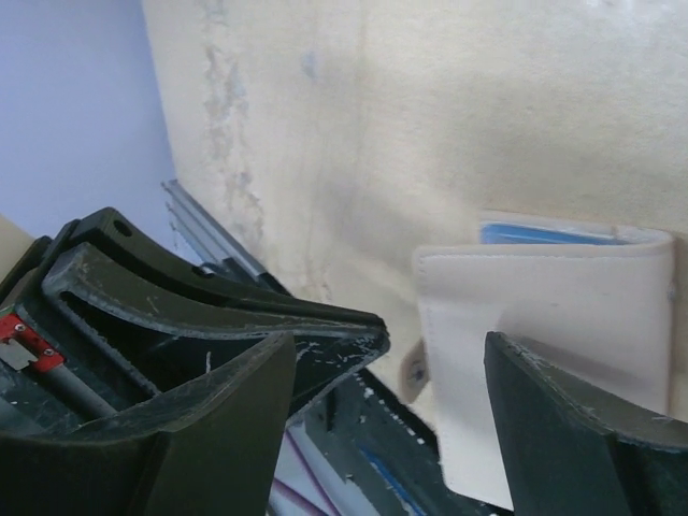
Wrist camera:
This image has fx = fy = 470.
The range from the camera to the spot at 305,386 is 7.7 inches.
The Euclidean distance from the spot at 495,277 to the spot at 512,392 measures 1.7 inches.
The distance separating the spot at 266,324 and the spot at 217,79 is roughly 10.8 inches.
The estimated depth of the spot at 495,277 from the camera is 5.6 inches.
In camera coordinates, the spot at 266,324 has a depth of 7.0 inches.
